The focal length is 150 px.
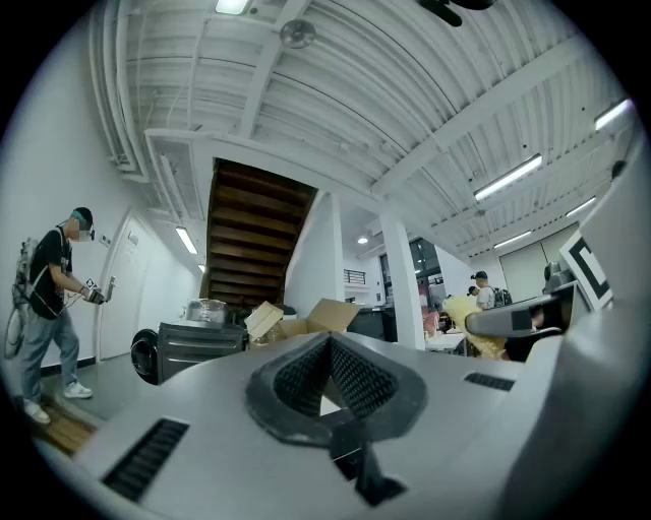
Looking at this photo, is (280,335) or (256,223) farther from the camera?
(256,223)

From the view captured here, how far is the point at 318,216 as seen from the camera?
1982 millimetres

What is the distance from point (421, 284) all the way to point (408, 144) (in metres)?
5.464

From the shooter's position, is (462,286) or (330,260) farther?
(462,286)

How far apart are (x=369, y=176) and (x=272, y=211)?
4.409 feet

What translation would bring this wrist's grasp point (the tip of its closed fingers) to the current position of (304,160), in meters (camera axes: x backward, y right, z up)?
(-1.285, -0.224, 1.044)

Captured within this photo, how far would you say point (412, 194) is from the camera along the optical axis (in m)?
2.054

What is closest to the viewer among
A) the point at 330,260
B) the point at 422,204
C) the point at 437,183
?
the point at 330,260

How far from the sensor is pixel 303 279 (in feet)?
6.729

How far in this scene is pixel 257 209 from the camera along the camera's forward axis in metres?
1.801

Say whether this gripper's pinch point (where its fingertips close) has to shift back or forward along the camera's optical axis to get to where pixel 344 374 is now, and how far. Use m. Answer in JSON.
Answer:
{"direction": "back", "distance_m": 0.025}

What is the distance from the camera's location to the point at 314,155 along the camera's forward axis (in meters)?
1.464

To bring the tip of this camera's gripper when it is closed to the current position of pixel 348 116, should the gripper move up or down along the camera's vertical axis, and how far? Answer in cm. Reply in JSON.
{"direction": "up", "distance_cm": 137.4}

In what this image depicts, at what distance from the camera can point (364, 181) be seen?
1.823 metres

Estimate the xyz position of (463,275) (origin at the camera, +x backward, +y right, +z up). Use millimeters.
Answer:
(-4317, 4826, -614)

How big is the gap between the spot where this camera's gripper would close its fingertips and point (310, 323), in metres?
1.321

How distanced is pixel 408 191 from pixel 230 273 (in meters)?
3.046

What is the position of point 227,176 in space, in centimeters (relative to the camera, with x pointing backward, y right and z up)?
(-142.0, -110.1, 92.1)

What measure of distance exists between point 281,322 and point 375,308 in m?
0.961

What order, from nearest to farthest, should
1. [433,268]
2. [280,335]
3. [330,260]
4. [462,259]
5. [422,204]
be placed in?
[280,335] → [330,260] → [422,204] → [462,259] → [433,268]

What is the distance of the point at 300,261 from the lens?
2291mm

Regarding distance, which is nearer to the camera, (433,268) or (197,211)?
(197,211)

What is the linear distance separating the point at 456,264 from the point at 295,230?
18.631 feet

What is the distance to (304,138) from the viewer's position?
4.329ft

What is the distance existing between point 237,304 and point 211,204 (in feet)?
5.733

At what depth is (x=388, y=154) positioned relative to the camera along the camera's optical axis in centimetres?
148.4

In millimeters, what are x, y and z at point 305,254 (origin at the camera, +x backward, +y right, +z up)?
(-2154, -288, 56)
